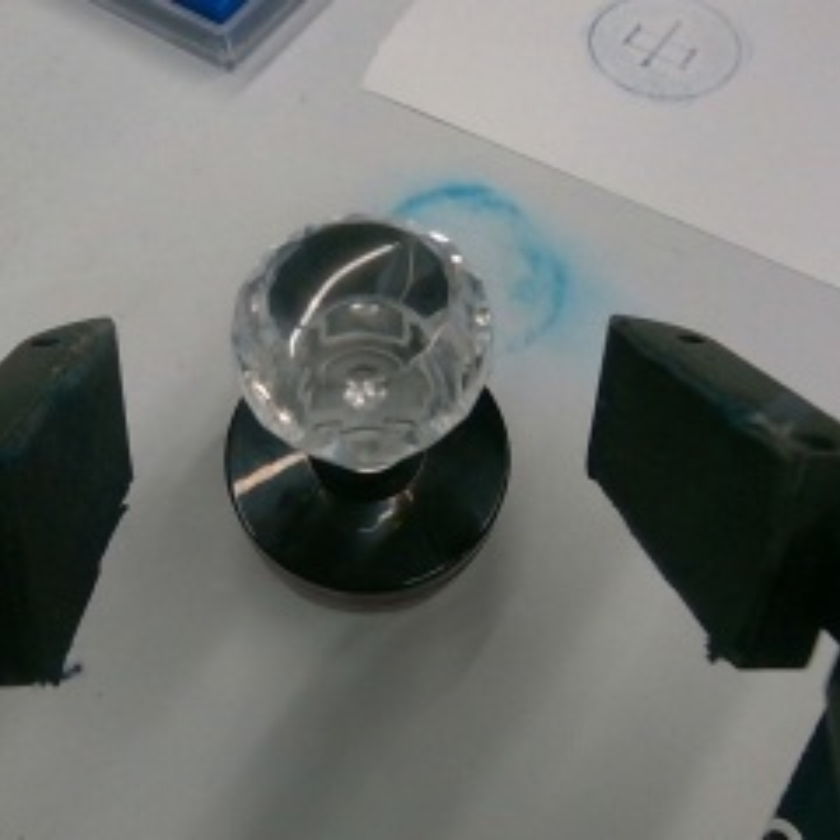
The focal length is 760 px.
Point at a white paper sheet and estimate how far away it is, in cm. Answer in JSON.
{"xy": [782, 117], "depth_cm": 19.2}
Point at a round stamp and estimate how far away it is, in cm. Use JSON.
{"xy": [663, 43], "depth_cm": 20.4}
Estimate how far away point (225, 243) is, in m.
0.19
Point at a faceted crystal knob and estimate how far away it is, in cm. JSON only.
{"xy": [362, 306], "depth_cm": 10.1}
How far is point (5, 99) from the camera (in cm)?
21.2
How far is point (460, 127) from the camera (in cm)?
19.7
